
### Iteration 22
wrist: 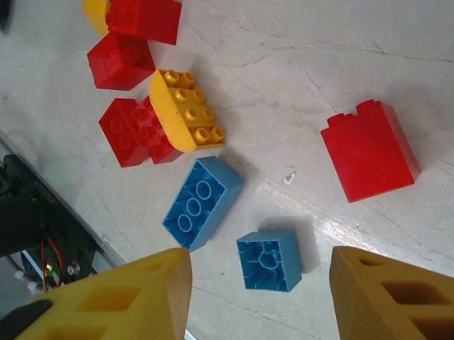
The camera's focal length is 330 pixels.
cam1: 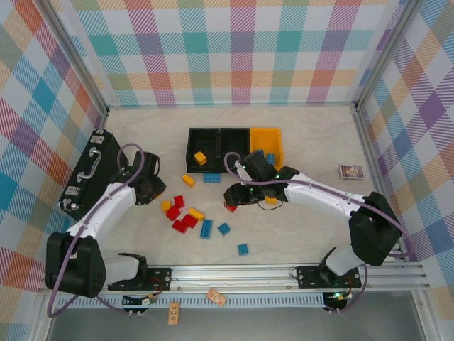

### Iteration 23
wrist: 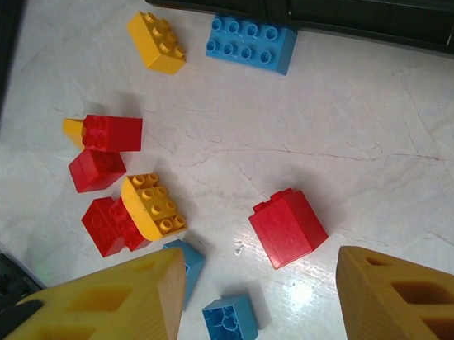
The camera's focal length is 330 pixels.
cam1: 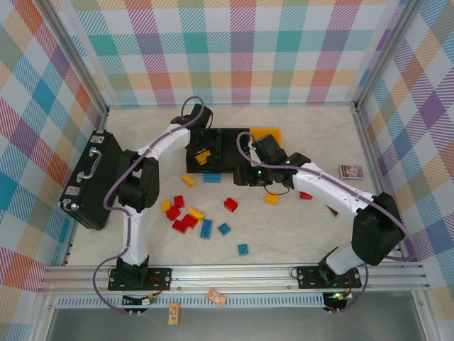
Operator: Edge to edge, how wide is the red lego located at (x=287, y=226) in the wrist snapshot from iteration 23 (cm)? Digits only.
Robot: 4.3
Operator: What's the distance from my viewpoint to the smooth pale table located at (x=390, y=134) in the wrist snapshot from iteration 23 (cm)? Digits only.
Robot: 20.6
